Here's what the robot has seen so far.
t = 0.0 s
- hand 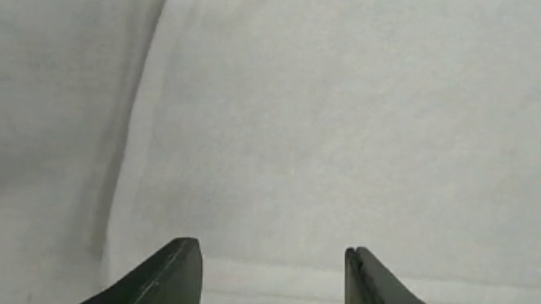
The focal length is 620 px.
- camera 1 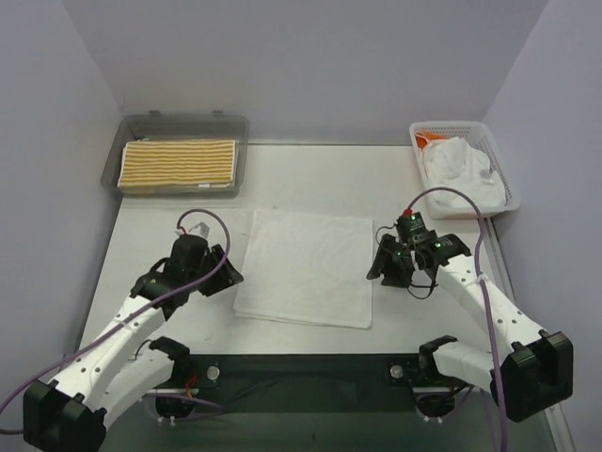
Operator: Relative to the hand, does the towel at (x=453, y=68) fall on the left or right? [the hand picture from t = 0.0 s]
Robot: right
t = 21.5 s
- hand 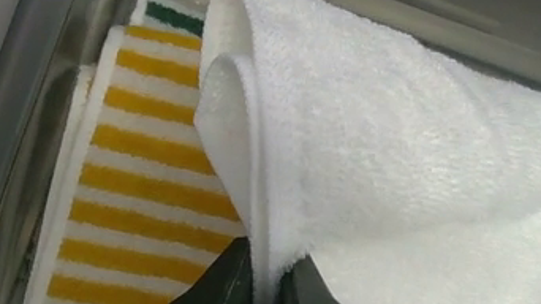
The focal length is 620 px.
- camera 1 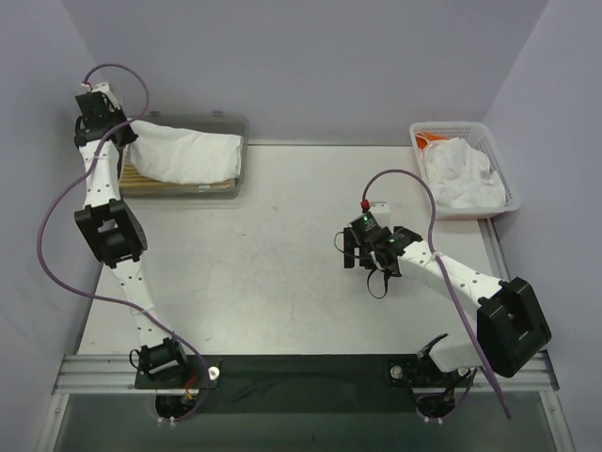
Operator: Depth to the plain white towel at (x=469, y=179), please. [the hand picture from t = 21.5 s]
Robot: 19.6 cm
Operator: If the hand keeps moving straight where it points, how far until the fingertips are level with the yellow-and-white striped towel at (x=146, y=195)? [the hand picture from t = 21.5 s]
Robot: 7.6 cm
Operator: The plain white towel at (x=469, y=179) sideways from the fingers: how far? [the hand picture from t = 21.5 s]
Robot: right by 6.0 cm
